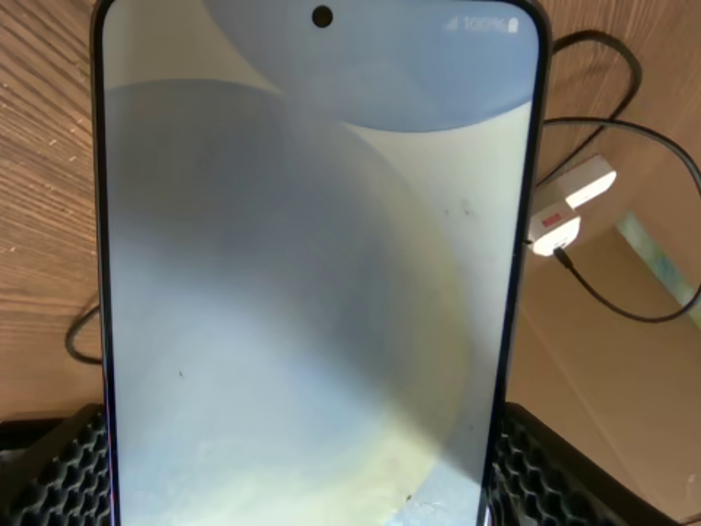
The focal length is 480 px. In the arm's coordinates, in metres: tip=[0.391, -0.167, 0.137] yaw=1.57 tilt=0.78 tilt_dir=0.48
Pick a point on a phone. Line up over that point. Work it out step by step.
Phone: at (316, 126)
Going straight down, the gripper lands at: (281, 432)
Gap right in the image ≈ 0.022 m
Gap up in the image ≈ 0.042 m
Image right, in the arm's axes = (cos(yaw), sin(yaw)) = (cos(1.57), sin(1.57)) = (0.001, 1.000)
Image up, in the arm's axes = (-sin(yaw), cos(yaw)) = (-1.000, 0.001)
Move = gap right × image right + gap up × image up = 0.022 × (0.001, 1.000) + 0.042 × (-1.000, 0.001) = (-0.042, 0.022) m
Target = tip + move = (0.391, -0.167) + (-0.042, 0.022) = (0.349, -0.145) m
Length of the move = √((-0.042)² + 0.022²) = 0.047 m
Already lined up (within 0.02 m)? 0.047 ≥ 0.02, so no
